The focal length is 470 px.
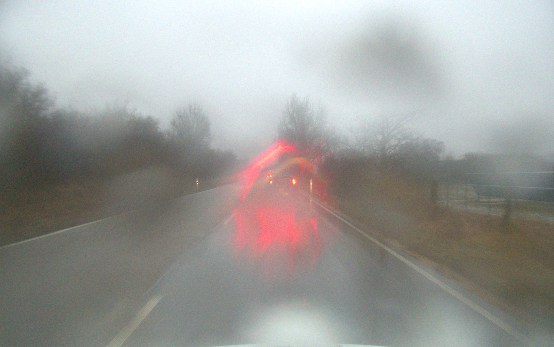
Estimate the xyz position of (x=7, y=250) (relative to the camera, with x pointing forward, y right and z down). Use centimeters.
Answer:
(922, -542, 151)

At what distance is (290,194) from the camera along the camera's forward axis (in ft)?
74.4

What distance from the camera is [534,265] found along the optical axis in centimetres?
910

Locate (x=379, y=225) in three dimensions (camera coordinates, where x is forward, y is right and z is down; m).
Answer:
(13.77, 2.90, 1.55)

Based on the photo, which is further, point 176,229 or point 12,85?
point 12,85

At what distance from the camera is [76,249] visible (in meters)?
9.08

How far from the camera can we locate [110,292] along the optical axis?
6129 millimetres

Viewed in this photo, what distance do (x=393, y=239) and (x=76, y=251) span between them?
7067 millimetres

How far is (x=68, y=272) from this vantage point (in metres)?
7.11

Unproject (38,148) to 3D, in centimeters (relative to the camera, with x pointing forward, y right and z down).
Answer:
(1972, -1028, -88)

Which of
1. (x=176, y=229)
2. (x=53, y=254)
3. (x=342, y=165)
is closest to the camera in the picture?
(x=53, y=254)

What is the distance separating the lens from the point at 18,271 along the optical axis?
7.11 meters

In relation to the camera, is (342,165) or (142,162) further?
(342,165)

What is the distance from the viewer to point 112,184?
89.4 ft

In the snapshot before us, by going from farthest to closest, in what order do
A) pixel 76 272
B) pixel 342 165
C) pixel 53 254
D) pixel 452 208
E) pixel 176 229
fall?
pixel 342 165 > pixel 452 208 > pixel 176 229 > pixel 53 254 > pixel 76 272

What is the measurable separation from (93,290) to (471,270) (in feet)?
18.8

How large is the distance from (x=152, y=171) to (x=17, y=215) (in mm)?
21498

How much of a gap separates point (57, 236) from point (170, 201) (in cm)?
1334

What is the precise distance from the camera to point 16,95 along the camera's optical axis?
20176 mm

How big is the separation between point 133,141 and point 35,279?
27.3 m

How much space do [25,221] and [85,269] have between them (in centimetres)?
935

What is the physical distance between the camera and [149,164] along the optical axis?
35.6 m
